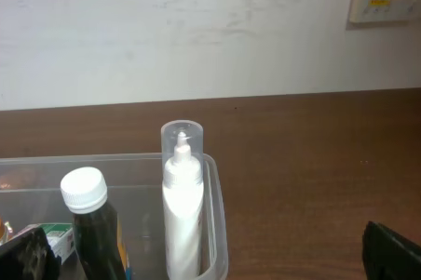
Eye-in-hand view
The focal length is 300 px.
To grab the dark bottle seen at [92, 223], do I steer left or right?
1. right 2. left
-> 2
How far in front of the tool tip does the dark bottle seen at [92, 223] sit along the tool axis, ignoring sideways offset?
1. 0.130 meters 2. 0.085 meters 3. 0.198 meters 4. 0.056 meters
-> 2
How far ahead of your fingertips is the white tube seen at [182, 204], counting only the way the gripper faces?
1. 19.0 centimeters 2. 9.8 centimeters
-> 2
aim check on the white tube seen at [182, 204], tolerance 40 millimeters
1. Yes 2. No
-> 2
